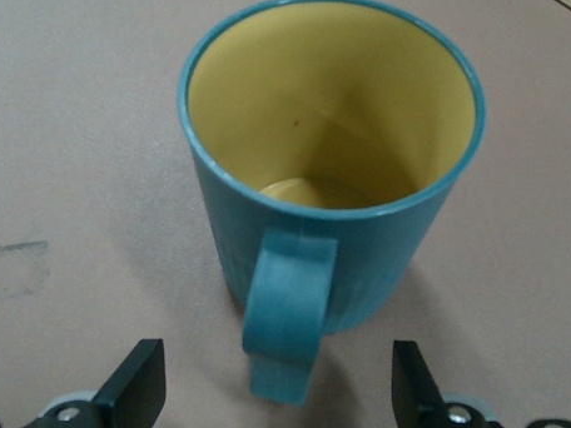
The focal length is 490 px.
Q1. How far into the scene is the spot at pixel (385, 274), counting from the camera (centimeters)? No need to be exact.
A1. 15 centimeters

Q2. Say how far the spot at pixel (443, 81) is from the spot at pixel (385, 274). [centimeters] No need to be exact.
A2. 6 centimeters

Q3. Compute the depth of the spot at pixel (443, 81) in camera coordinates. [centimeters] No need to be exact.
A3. 14 centimeters

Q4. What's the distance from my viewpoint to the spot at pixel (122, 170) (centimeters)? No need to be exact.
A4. 23 centimeters

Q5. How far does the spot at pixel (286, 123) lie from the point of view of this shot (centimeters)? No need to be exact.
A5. 19 centimeters

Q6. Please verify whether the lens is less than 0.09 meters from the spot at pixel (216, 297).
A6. no

